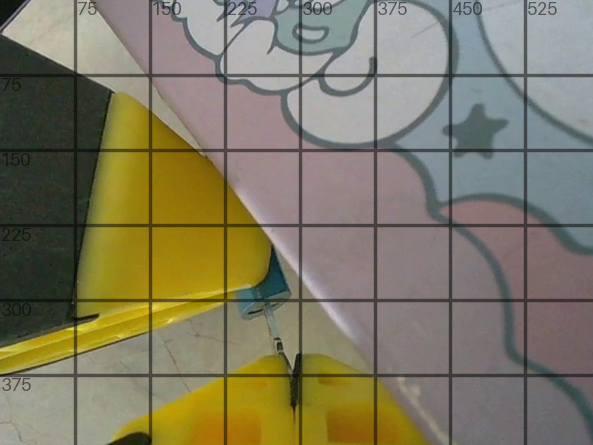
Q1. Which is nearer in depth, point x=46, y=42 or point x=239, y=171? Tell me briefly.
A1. The closer one is point x=239, y=171.

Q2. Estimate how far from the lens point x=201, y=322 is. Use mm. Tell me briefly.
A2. Roughly 158 millimeters.

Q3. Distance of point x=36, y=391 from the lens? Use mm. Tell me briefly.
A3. Roughly 185 millimeters from the viewpoint.

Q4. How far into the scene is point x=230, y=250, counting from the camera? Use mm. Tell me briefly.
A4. Close to 84 millimeters.

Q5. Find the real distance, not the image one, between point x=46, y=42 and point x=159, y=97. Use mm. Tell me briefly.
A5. Roughly 141 millimeters.

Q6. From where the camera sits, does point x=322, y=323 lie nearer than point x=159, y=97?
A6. yes

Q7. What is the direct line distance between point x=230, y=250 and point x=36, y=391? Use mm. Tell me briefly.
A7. My estimate is 150 millimeters.

